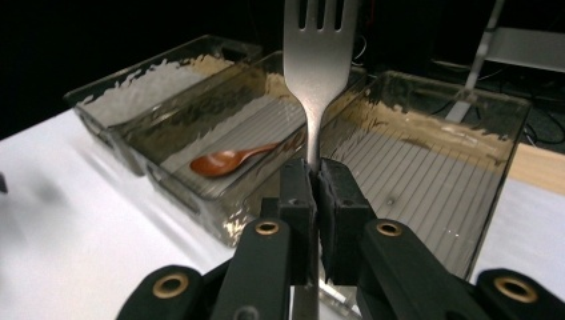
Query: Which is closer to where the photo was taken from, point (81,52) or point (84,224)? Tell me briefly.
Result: Point (84,224) sits closer.
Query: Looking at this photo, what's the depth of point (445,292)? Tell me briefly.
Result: 5.1 centimeters.
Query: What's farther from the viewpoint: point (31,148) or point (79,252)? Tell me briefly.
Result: It would be point (31,148).
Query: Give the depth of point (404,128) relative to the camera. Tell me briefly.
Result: About 37.6 centimeters.
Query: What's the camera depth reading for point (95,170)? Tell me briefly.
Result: Depth: 40.2 centimeters.
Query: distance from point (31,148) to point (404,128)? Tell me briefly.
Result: It comes to 57.3 centimeters.
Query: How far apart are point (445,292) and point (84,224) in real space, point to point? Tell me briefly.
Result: About 38.3 centimeters apart.
